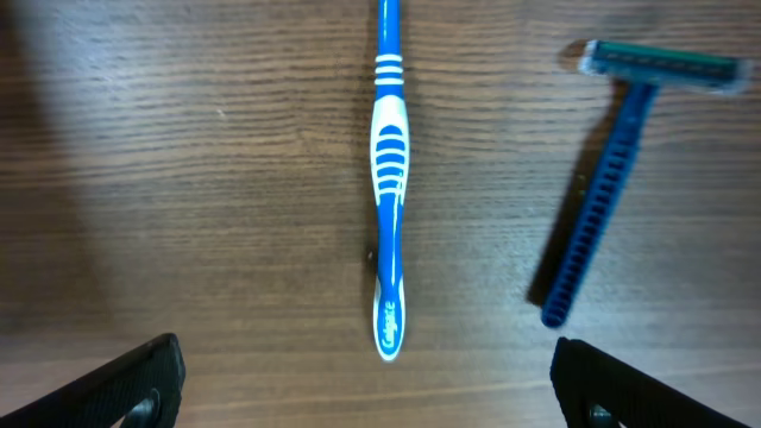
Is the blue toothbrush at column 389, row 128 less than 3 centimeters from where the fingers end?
No.

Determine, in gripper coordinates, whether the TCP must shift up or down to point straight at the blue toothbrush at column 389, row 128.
Up.

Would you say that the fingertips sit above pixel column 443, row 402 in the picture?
Yes.

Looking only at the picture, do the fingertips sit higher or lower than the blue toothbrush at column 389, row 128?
Lower.

